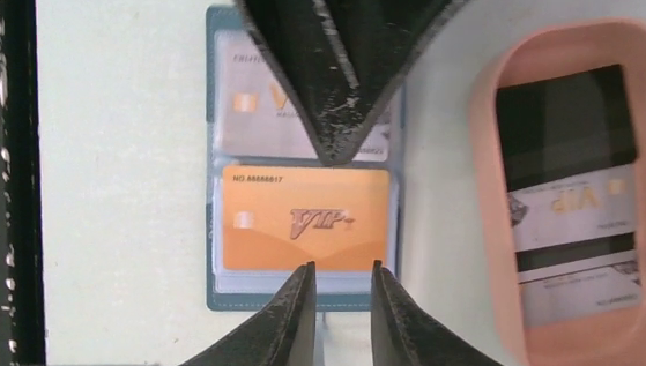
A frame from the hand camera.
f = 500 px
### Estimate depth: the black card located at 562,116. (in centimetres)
26.5cm

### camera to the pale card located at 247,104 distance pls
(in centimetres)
25.7cm

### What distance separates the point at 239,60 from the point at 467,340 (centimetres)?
19.8cm

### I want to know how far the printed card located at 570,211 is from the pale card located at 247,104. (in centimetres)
18.4cm

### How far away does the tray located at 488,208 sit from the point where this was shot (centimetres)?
25.2cm

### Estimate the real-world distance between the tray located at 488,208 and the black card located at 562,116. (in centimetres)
6.8cm

